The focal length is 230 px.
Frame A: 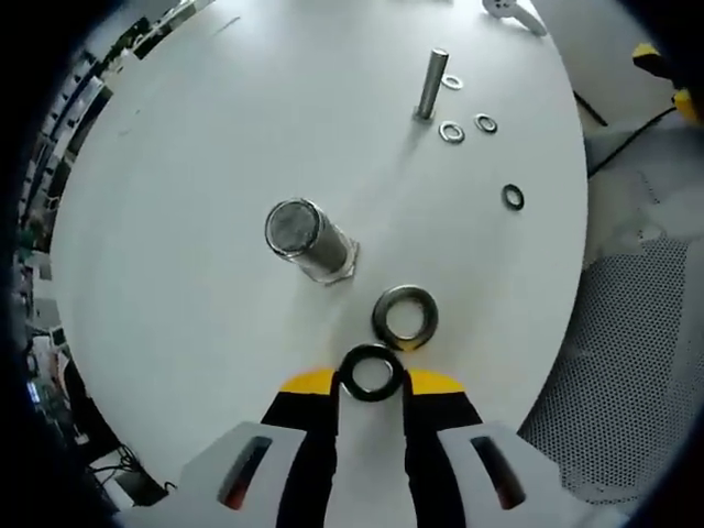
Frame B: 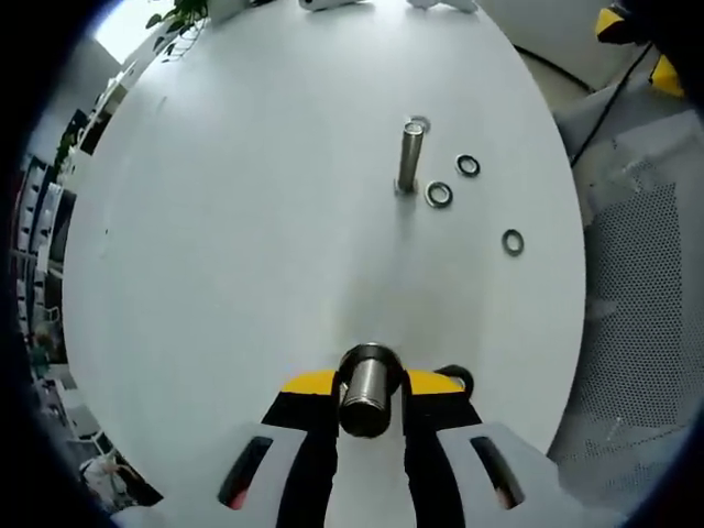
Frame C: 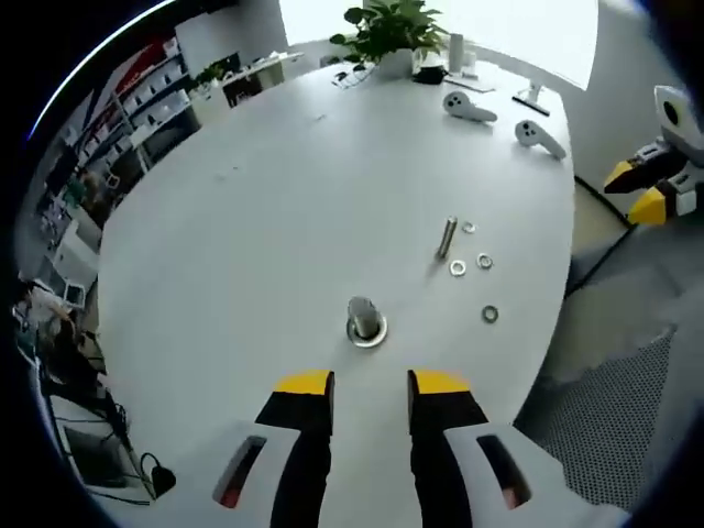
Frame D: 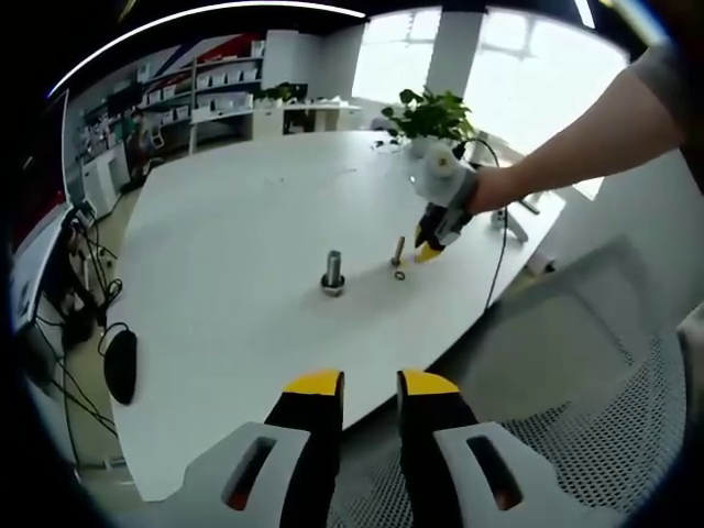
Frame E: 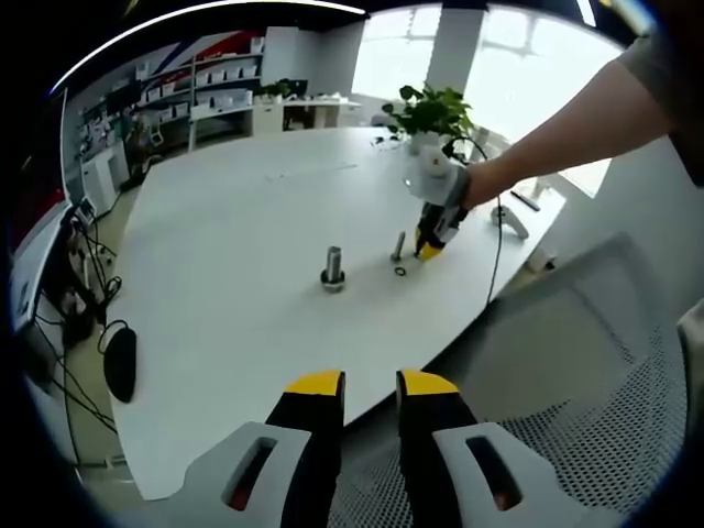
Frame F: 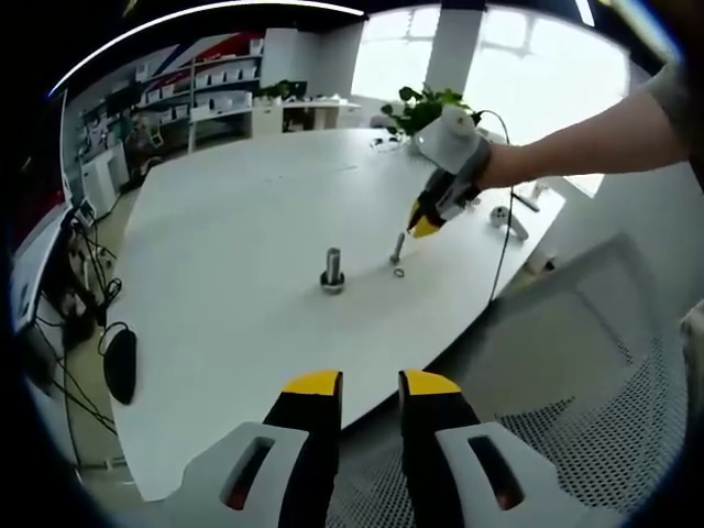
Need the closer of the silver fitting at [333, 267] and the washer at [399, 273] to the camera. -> The silver fitting.
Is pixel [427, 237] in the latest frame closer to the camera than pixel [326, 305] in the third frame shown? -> No.
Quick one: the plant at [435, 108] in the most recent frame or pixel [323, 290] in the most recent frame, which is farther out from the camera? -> The plant at [435, 108] in the most recent frame.
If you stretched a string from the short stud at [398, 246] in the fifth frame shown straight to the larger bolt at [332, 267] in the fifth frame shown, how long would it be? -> 120 mm.
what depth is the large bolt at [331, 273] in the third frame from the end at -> 307 mm.
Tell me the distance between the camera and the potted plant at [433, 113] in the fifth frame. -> 795 mm.
